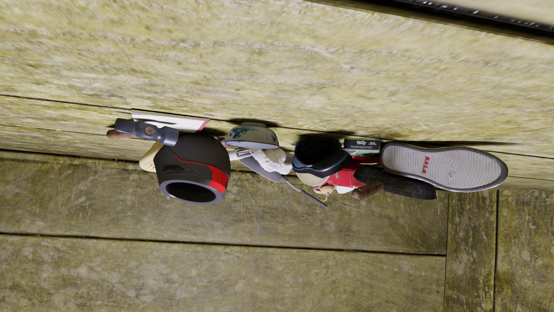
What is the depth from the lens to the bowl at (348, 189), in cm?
133.0
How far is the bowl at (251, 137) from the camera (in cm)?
82.1
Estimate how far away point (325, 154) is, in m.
0.895
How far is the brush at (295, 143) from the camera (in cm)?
105.0
